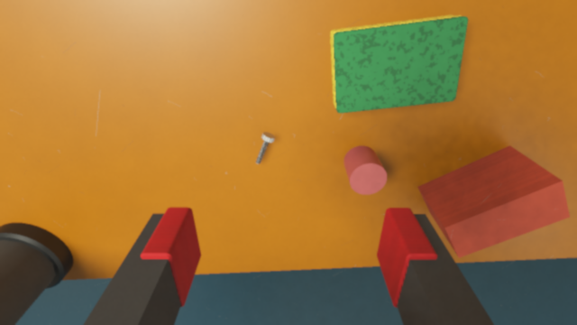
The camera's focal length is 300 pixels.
The sponge at (397, 63) — depth?
A) 22 cm
B) 12 cm
A
Where along the depth axis is the cylinder at (364, 171), counting from the camera?
A) 54 cm
B) 25 cm
B
Report the depth value at the block at (494, 200).
A) 12 cm
B) 17 cm
C) 24 cm
C
Is the point at (306, 1) nearer to the camera than the bolt at (264, 146), or the other way round?
A) the point at (306, 1)
B) the bolt at (264, 146)
A
Would you say the point at (281, 245) or the point at (211, 280) is farther from the camera?
A) the point at (281, 245)
B) the point at (211, 280)
B
